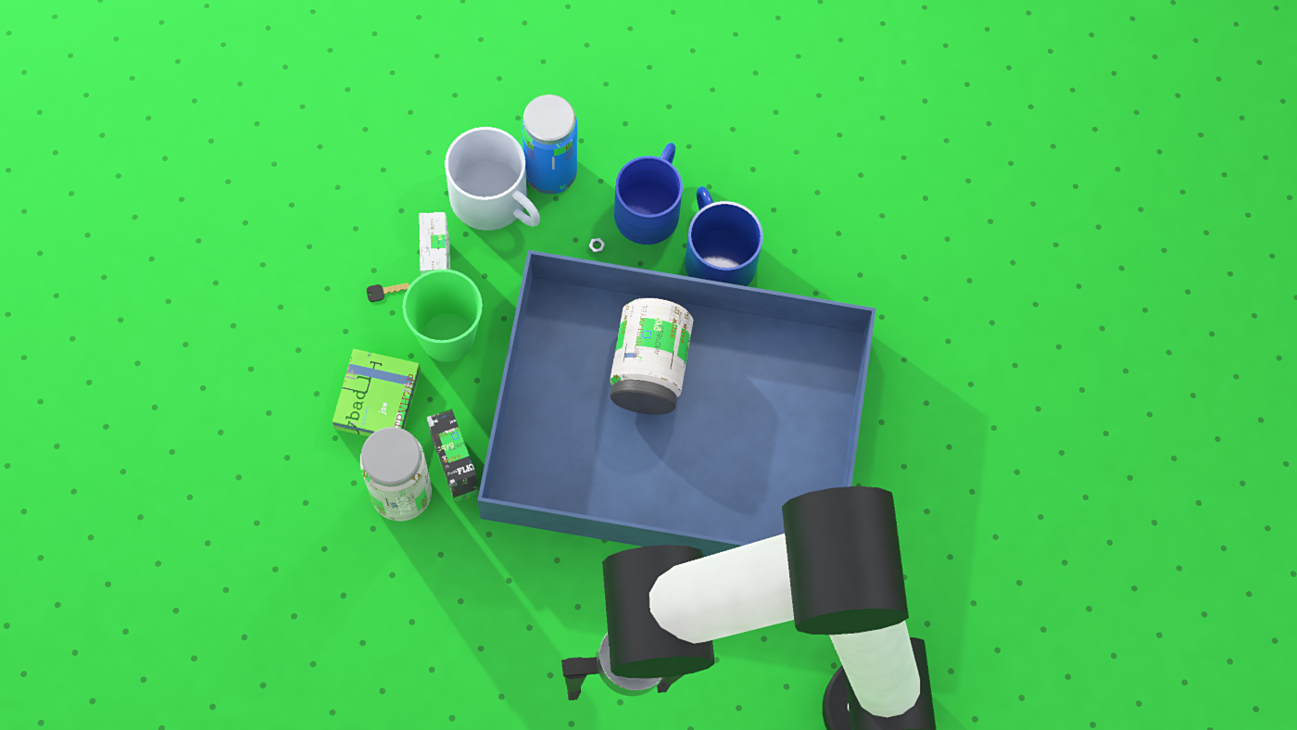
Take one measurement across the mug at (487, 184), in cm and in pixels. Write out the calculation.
Physical size ≈ 11.8 cm
Endpoints: (474, 129), (499, 228)
Size in pixels = sqrt((499 - 474)^2 + (228 - 129)^2) = 102 px
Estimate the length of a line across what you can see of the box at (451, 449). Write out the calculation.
Physical size ≈ 10.0 cm
Endpoints: (438, 413), (468, 496)
Size in pixels = sqrt((468 - 438)^2 + (496 - 413)^2) = 88 px
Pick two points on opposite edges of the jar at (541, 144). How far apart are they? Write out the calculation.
Physical size ≈ 6.1 cm
Endpoints: (522, 144), (576, 144)
Size in pixels = 576 - 522 = 54 px
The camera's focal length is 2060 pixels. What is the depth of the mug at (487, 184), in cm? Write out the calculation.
Distance = focal length * physical size / size in pixels = 2060 * 11.8 / 102 = 238.3 cm
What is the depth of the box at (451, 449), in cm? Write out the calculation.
Distance = focal length * physical size / size in pixels = 2060 * 10.0 / 88 = 234.1 cm
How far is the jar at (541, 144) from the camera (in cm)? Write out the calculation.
Distance = focal length * physical size / size in pixels = 2060 * 6.1 / 54 = 232.7 cm
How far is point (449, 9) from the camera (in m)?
2.52
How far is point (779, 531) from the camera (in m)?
2.31
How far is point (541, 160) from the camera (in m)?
2.36
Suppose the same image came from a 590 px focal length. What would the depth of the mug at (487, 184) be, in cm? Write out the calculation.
Distance = focal length * physical size / size in pixels = 590 * 11.8 / 102 = 68.3 cm
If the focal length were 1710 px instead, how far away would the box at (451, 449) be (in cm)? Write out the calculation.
Distance = focal length * physical size / size in pixels = 1710 * 10.0 / 88 = 194.3 cm
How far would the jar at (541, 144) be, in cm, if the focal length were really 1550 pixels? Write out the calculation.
Distance = focal length * physical size / size in pixels = 1550 * 6.1 / 54 = 175.1 cm
